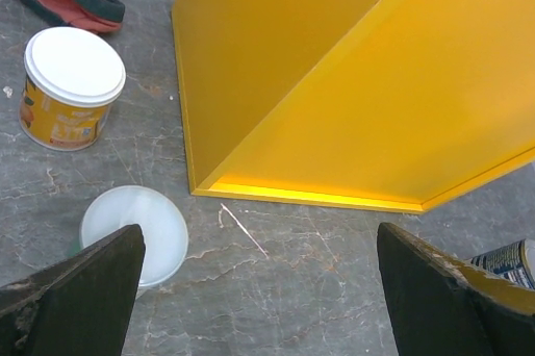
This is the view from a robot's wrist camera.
Operator: Rebuilding this photo as paper cutout layers, should the translucent-lidded can located at (525, 262) be placed behind the white-lidded orange can located at (76, 74)?
Robot: yes
Operator: If a sensor reports each object's distance from the lens in meters, which reading would be lower, the translucent-lidded can located at (525, 262) or the white-lidded orange can located at (76, 74)?
Robot: the white-lidded orange can
Operator: If you index the photo as a matrix with rows counted from the top, does the white-lidded orange can located at (76, 74) sit in a later row than the translucent-lidded can located at (525, 262)?
Robot: no
Operator: To get the white-lidded orange can located at (76, 74) out of the picture by the longest sideways route, do I slide it right or left?
Robot: right
Operator: Counting sideways only, which of the white-lidded orange can located at (76, 74) or the translucent-lidded can located at (525, 262) sits farther from the left side of the frame?
Robot: the translucent-lidded can
